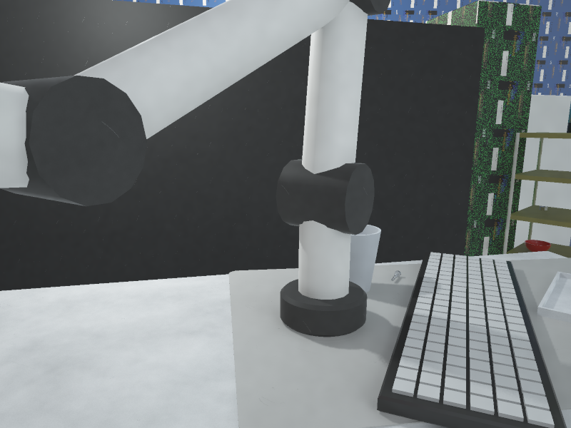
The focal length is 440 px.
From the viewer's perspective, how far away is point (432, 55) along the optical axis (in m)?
0.939

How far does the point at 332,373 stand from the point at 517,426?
14.9cm

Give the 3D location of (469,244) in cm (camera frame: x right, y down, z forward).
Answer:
(73.4, 12.1, 176.6)

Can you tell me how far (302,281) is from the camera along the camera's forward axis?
488 mm

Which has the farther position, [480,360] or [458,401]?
[480,360]

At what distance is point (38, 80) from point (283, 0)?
206 mm

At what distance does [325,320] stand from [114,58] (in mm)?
312

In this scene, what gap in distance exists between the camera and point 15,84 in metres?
0.268

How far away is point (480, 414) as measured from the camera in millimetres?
322

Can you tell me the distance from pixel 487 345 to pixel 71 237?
728 millimetres

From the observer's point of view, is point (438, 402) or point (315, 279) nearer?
point (438, 402)

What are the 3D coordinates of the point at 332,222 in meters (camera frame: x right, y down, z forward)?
(0.048, 0.008, 0.450)

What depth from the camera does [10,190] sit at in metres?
0.285

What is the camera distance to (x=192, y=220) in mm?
881

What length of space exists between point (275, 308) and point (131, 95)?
0.330 meters

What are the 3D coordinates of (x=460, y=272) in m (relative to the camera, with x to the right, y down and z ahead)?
(0.248, 0.083, 0.627)

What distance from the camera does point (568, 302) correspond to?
0.560 m

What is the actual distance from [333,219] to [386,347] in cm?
14.0

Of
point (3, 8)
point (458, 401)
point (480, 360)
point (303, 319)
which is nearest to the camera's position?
point (458, 401)

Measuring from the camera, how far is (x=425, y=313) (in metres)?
0.488

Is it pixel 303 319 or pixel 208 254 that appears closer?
pixel 303 319

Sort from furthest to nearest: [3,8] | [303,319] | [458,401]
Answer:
[3,8] > [303,319] > [458,401]

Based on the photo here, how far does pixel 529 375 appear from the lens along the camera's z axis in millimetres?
368
